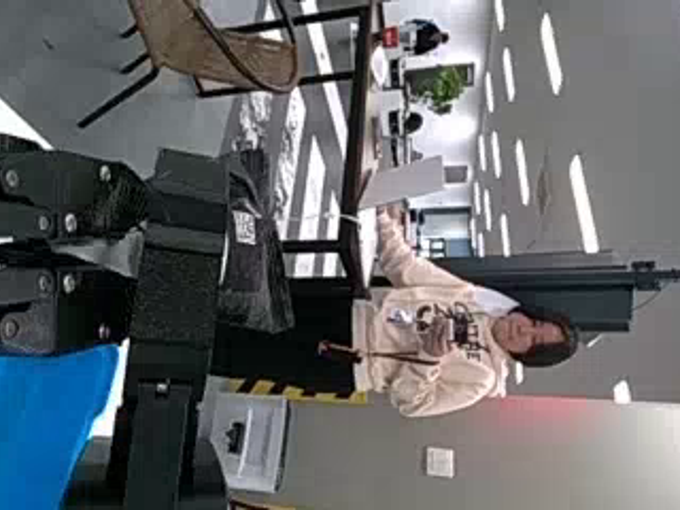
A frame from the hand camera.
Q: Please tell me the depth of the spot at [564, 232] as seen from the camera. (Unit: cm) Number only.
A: 560.6
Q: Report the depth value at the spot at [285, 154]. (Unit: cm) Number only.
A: 384.1
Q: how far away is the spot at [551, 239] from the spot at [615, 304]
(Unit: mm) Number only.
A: 4669
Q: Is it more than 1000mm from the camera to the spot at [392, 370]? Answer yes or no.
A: yes
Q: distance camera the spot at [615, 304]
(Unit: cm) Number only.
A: 172.5
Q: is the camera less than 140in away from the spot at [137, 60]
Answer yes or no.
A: yes
